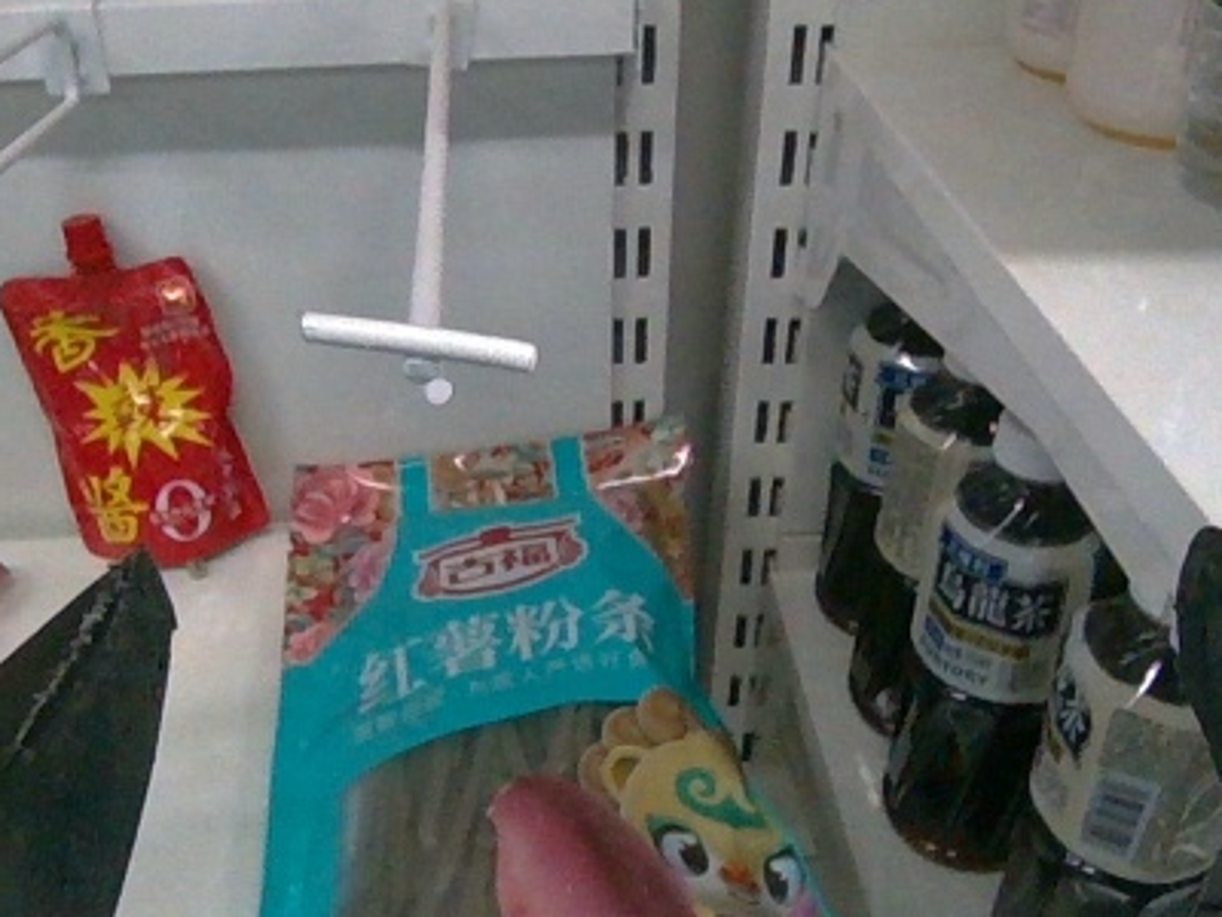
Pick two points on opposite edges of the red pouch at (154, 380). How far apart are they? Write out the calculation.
True size ≈ 9.0 cm
Endpoints: (49, 418), (228, 355)
Size in the image = √((228 − 49)² + (418 − 355)²) = 190 px
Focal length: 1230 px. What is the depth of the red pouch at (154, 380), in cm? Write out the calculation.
Distance = focal length × true size / size in the image = 1230 × 9.0 / 190 = 58.3 cm
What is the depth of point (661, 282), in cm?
61.7
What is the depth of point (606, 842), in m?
0.416
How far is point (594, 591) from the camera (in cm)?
52.1
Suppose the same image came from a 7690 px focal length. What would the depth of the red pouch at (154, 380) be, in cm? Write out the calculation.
Distance = focal length × true size / size in the image = 7690 × 9.0 / 190 = 364.3 cm
